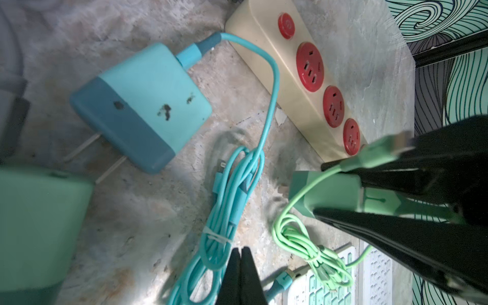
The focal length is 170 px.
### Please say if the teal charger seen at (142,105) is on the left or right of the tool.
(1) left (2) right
(1) left

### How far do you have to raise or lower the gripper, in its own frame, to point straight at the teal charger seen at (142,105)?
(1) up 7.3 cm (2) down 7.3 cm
(1) up 7.3 cm

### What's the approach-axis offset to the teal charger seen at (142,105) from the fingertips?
1.1 cm.

